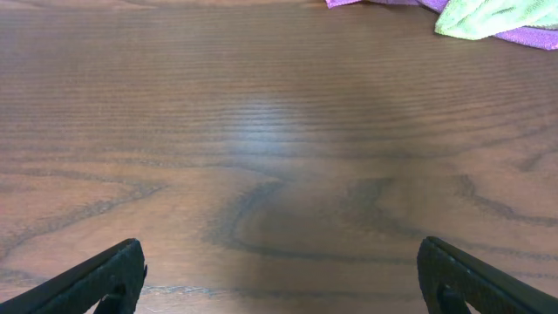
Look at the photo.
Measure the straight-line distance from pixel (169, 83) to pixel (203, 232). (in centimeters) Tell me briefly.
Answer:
12.5 cm or so.
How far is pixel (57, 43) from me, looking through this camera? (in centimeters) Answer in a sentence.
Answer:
The depth is 24.4 cm.
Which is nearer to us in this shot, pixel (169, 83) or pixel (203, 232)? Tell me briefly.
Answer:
Closer: pixel (203, 232)
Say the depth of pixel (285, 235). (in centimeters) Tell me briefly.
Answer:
18.2 cm from the camera.
